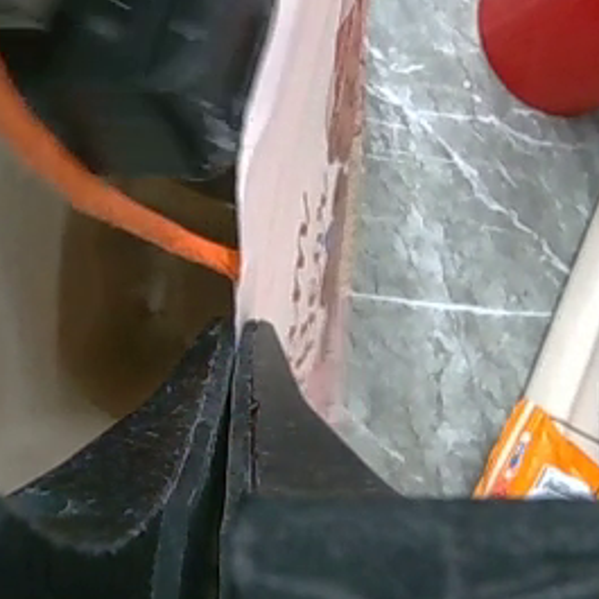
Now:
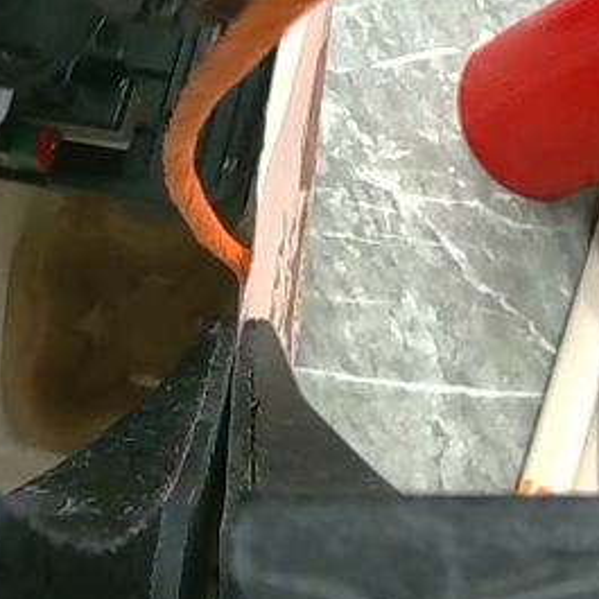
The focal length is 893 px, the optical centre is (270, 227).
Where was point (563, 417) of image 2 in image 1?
[570, 338]
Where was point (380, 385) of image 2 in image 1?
[382, 301]
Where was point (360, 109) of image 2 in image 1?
[372, 22]
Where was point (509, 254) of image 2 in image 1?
[525, 171]
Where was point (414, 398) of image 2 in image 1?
[417, 315]
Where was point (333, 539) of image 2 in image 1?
on the gripper
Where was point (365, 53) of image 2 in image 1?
out of view
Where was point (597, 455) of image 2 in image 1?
out of view
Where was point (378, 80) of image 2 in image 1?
out of view
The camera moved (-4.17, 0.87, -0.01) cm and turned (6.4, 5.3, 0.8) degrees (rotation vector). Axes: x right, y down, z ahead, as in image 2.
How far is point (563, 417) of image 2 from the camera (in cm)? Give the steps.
Match in image 1: (570, 338)
Lens distortion: small
Without the rotation = (570, 338) rotated by (-6.4, -5.3, -0.8) degrees = (488, 433)
Disparity in x = 488 - 563 = -75 px
Pixels from centre = 488 - 270 = 218 px
Depth = (focal length × move right - pixels from centre × move ahead) / disparity = (893 × (-4.17) - 218 × (-0.01)) / (-75) = (-3723.81 - (-2.18)) / (-75) = -3721.63 / (-75) = 49.6 cm
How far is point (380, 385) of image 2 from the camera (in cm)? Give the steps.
Match in image 1: (382, 301)
Lens distortion: small
Without the rotation = (382, 301) rotated by (-6.4, -5.3, -0.8) degrees = (302, 401)
Disparity in x = 302 - 380 = -78 px
Pixels from centre = 302 - 270 = 32 px
Depth = (focal length × move right - pixels from centre × move ahead) / disparity = (893 × (-4.17) - 32 × (-0.01)) / (-78) = (-3723.81 - (-0.32)) / (-78) = -3723.49 / (-78) = 47.7 cm
